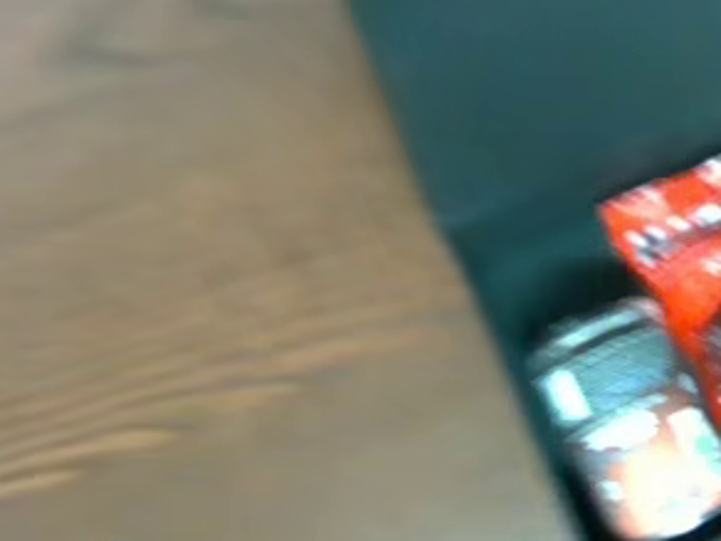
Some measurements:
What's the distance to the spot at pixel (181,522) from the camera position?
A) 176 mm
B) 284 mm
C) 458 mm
C
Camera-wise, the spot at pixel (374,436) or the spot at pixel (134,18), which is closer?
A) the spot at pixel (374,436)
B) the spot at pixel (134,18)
A
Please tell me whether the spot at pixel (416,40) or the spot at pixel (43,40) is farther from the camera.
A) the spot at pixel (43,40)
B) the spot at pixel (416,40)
A
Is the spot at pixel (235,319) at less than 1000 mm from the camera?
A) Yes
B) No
A
